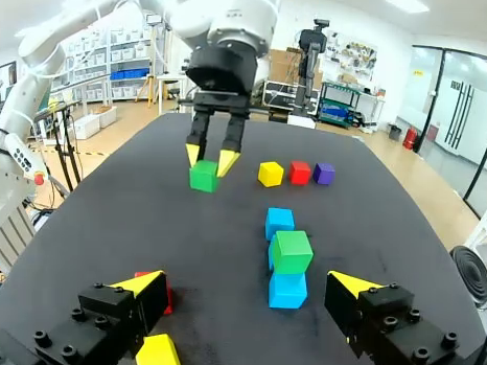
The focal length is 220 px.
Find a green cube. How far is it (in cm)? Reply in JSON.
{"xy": [293, 252], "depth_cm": 18.3}
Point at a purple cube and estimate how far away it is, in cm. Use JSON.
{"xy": [325, 173], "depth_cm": 39.2}
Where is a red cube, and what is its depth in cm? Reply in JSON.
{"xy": [300, 170], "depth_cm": 37.8}
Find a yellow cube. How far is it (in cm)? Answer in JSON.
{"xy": [158, 361], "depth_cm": 11.3}
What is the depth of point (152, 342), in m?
0.124
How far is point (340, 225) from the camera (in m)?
0.312
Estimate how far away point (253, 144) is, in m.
0.507
